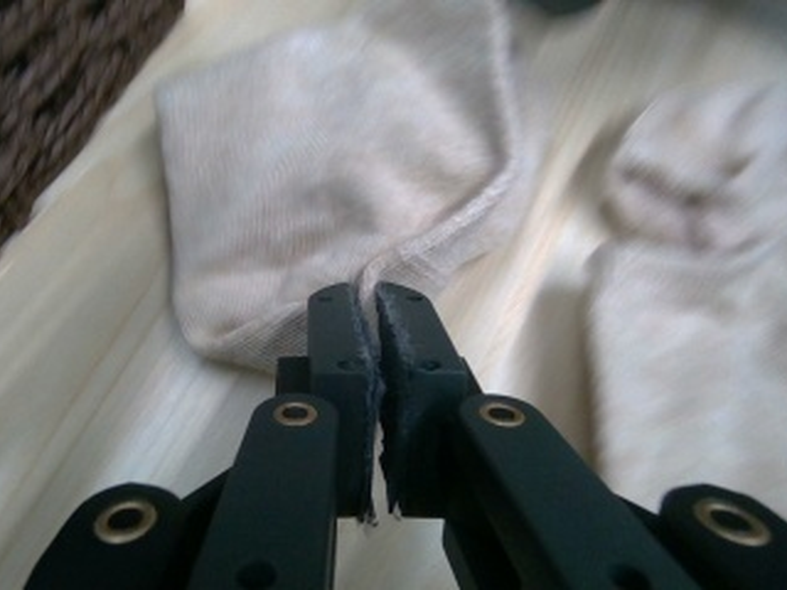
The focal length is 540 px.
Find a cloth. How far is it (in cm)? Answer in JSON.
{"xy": [340, 136], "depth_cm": 10.7}
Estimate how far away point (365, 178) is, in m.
0.10
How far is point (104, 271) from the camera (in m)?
0.13
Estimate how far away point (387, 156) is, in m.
0.10
